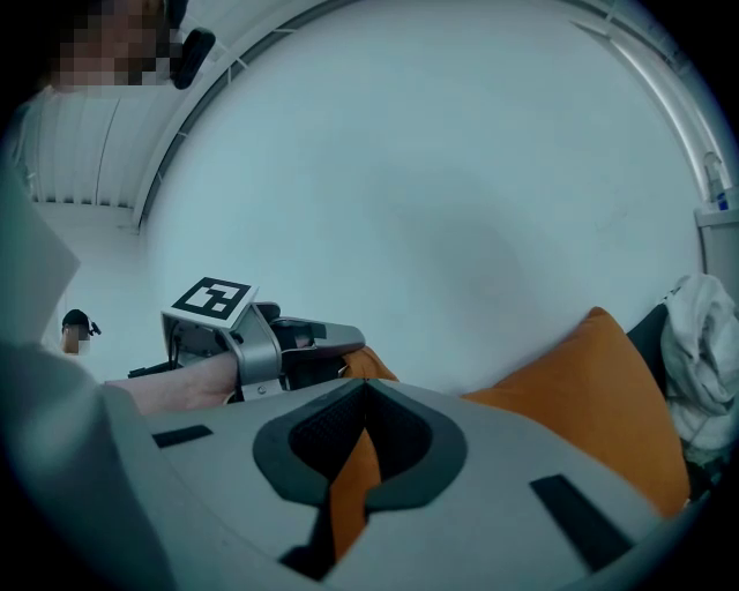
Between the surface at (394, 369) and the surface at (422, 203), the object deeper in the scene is the surface at (394, 369).
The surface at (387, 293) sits 0.364 m from the camera.
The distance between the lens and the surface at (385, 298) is 0.366 m.
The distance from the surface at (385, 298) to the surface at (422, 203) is 0.211 m.
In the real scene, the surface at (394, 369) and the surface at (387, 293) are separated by 0.174 m, point to point.
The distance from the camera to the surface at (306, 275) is 0.419 m.
